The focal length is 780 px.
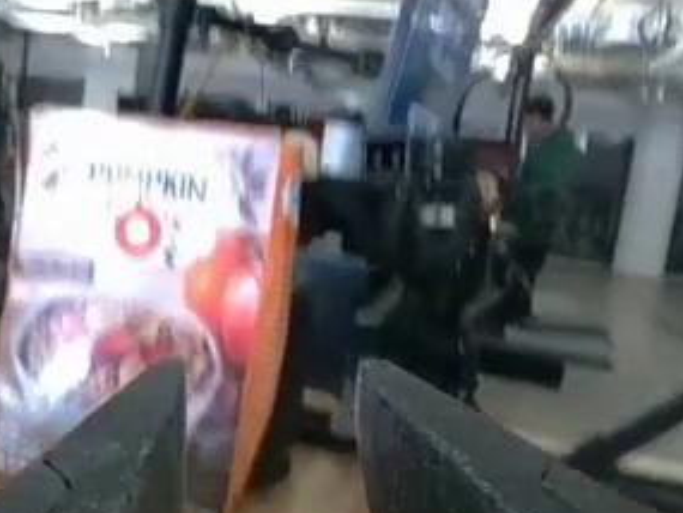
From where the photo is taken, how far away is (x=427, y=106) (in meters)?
1.126

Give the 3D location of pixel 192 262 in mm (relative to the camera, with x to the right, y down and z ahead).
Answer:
(-109, 4, 554)

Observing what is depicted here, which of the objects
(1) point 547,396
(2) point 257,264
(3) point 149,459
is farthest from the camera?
(1) point 547,396

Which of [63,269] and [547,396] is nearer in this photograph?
[63,269]

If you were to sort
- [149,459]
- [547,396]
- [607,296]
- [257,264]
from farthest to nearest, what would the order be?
[607,296] → [547,396] → [257,264] → [149,459]

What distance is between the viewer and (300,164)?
0.556 meters

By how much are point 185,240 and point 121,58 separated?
5081 mm

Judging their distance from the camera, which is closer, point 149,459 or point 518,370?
point 149,459

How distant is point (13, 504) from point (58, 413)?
1.807ft

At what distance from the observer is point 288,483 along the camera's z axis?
67.2 centimetres

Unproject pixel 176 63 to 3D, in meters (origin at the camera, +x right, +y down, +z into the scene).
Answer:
(-0.288, -0.335, 1.319)

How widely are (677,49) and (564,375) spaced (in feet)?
15.506

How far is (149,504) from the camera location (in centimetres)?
7.3

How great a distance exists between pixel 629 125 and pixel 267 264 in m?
5.280

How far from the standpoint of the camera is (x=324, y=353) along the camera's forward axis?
1.202 meters

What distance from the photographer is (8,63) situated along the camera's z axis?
515.0 cm

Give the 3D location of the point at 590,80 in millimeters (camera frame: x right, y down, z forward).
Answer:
(1579, -1144, 5390)

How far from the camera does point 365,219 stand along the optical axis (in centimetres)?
61.9

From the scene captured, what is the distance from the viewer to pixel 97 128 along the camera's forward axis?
21.97 inches

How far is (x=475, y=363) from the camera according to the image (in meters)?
0.758

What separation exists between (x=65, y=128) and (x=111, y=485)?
54.2 cm

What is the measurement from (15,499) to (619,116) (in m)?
5.709

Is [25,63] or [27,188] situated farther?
[25,63]
